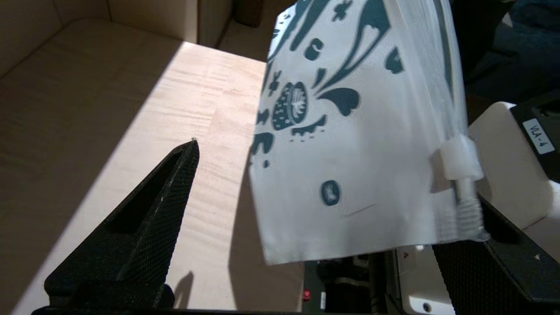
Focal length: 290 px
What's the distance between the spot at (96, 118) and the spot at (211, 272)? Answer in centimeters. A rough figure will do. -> Approximately 21 centimeters.
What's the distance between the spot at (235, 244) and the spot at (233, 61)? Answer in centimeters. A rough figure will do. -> Approximately 28 centimeters.
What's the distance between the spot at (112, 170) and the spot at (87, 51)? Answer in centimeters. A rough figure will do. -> Approximately 20 centimeters.
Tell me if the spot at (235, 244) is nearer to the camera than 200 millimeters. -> no
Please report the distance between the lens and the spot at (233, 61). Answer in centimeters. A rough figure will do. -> 43 centimeters, roughly.
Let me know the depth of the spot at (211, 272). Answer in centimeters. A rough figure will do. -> Around 24 centimeters.
